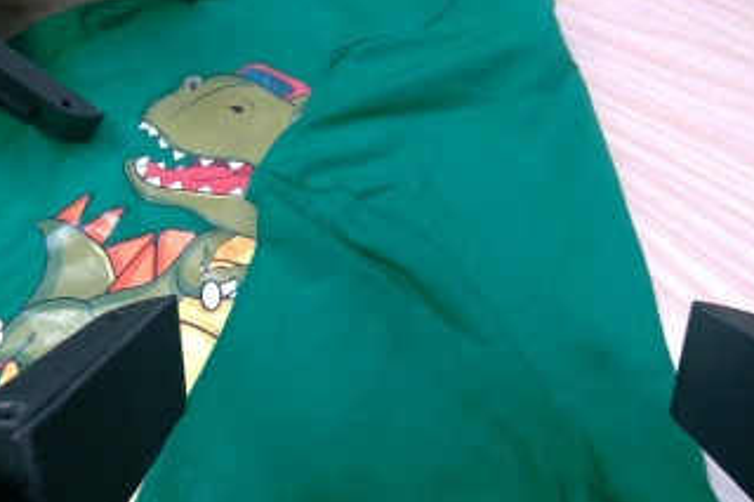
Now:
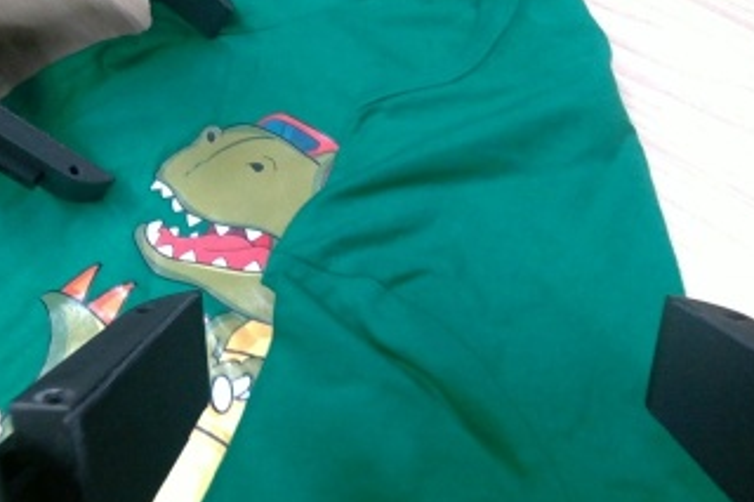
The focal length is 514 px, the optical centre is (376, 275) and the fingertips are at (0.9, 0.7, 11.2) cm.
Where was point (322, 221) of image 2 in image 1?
[299, 146]
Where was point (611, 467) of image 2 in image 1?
[563, 335]
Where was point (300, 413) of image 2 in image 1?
[283, 307]
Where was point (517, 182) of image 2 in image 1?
[474, 112]
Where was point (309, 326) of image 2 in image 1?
[290, 229]
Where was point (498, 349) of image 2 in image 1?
[461, 246]
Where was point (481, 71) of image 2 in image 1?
[440, 20]
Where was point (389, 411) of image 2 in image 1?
[366, 299]
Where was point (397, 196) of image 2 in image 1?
[366, 125]
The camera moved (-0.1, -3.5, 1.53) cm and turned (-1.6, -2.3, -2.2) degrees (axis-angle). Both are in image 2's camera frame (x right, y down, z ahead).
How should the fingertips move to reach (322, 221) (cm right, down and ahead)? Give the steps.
Same point in image 1: (299, 146)
Lens distortion: small
Corrected for the turn = (299, 146) rotated by (1.6, 2.3, 2.2) degrees = (325, 129)
Shift in y = 129 - 221 = -92 px
Pixels from centre = 129 - 275 = -146 px
Depth = (focal length * move down - pixels from centre * move ahead) / shift = (514 * (-3.5) - (-146) * 1.53) / (-92) = (-1799 - (-223.38)) / (-92) = -1575.62 / (-92) = 17.1 cm
Right of the camera = (x - centre x) * depth / focal length = (322 - 376) * 17.1 / 514 = -1.8 cm
Down from the camera = (y - centre y) * depth / focal length = (221 - 275) * 17.1 / 514 = -1.8 cm
From the fingertips = (right, down, depth) - fingertips = (-1.8, -1.8, 17.1) - (0.9, 0.7, 11.2) = (-2.7, -2.5, 5.9) cm
Is that point where the fingertips would close? no
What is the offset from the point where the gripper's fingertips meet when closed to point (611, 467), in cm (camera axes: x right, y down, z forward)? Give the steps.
Same point in image 1: (563, 335)
Lens distortion: small
Corrected for the turn = (563, 335) rotated by (1.6, 2.3, 2.2) degrees = (584, 329)
Shift in y = 329 - 467 = -138 px
Pixels from centre = 329 - 275 = 54 px
Depth = (focal length * move down - pixels from centre * move ahead) / shift = (514 * (-3.5) - 54 * 1.53) / (-138) = (-1799 - 82.62) / (-138) = -1881.62 / (-138) = 13.6 cm
Right of the camera = (x - centre x) * depth / focal length = (611 - 376) * 13.6 / 514 = 6.2 cm
Down from the camera = (y - centre y) * depth / focal length = (467 - 275) * 13.6 / 514 = 5.1 cm
From the fingertips = (right, down, depth) - fingertips = (6.2, 5.1, 13.6) - (0.9, 0.7, 11.2) = (5.3, 4.4, 2.4) cm
Is that point where the fingertips would close? no
